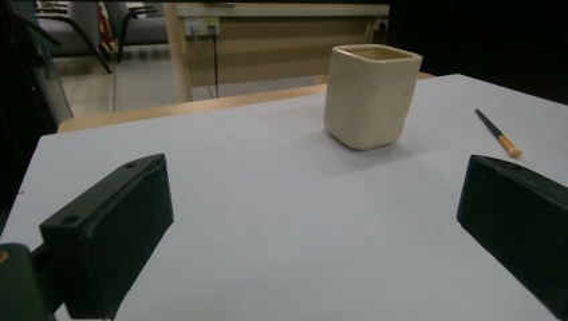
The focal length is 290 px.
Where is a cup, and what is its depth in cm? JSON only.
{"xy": [370, 95], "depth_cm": 30.6}
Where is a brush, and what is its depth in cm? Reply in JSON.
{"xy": [497, 133], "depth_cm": 39.6}
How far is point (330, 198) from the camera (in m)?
0.274
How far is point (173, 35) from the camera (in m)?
1.647
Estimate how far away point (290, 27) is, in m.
1.630
